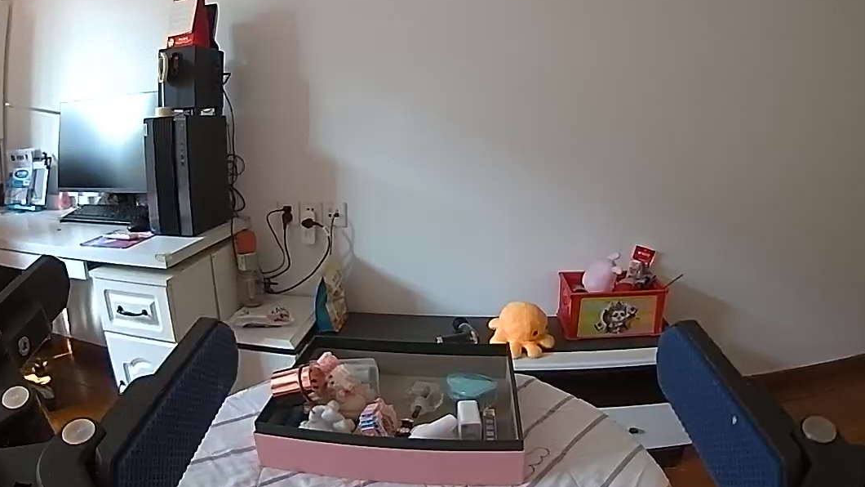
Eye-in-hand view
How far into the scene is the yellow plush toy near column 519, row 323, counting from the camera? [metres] 1.408 m
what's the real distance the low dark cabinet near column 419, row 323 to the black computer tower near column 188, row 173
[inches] 34.5 in
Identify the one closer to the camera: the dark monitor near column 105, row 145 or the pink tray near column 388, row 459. the pink tray
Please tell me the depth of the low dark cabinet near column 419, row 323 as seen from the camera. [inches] 63.5 in
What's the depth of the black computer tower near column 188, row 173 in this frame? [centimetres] 137.0 cm
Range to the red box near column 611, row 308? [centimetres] 147.1 cm
